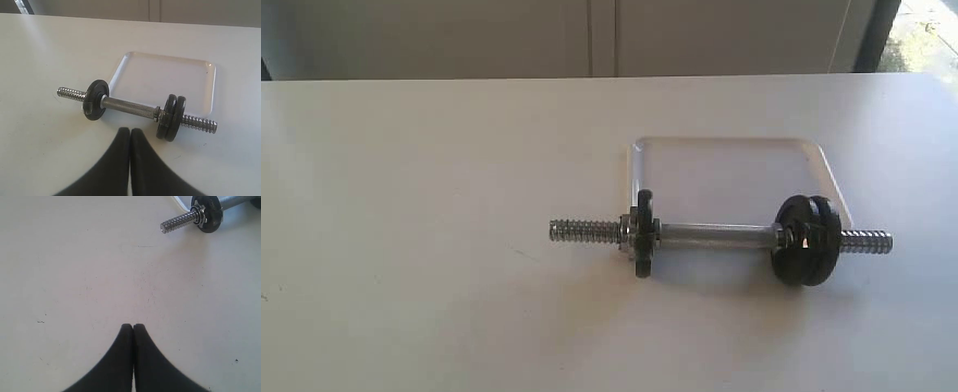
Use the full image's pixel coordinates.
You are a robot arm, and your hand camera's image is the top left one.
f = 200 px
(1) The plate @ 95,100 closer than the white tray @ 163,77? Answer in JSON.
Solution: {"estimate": true}
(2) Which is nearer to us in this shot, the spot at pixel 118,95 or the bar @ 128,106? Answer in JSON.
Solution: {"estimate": "bar @ 128,106"}
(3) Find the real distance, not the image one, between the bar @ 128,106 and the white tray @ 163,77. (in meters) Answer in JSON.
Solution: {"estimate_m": 0.159}
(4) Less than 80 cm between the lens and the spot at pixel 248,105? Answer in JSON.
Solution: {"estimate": true}
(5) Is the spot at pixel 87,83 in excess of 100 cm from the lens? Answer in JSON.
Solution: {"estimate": false}
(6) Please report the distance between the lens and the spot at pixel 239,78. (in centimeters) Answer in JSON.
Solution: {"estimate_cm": 50.4}
